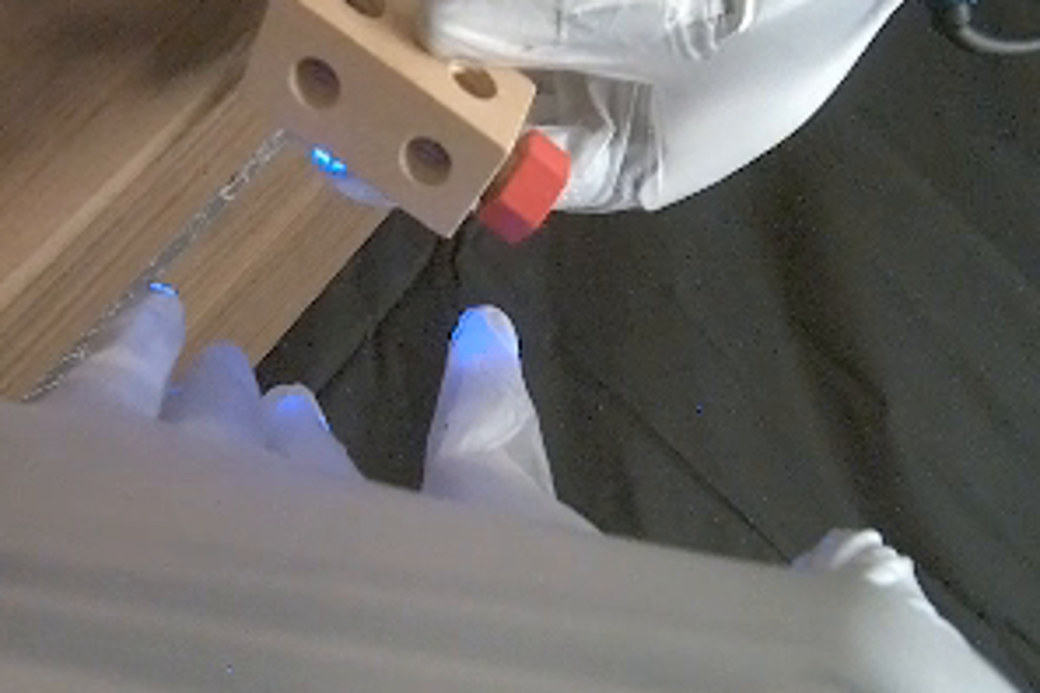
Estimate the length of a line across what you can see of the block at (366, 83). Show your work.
Real size ~ 6.6 cm
Edges: (267, 7), (492, 179)
Size in pixels = sqrt((492 - 267)**2 + (179 - 7)**2) = 283 px
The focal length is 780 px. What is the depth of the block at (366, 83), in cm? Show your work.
Distance = focal length * real size / size in pixels = 780 * 6.6 / 283 = 18.2 cm
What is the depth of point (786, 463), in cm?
69.5
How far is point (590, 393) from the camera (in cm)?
69.0
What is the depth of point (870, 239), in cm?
76.6
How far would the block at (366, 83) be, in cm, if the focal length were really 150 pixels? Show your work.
Distance = focal length * real size / size in pixels = 150 * 6.6 / 283 = 3.5 cm
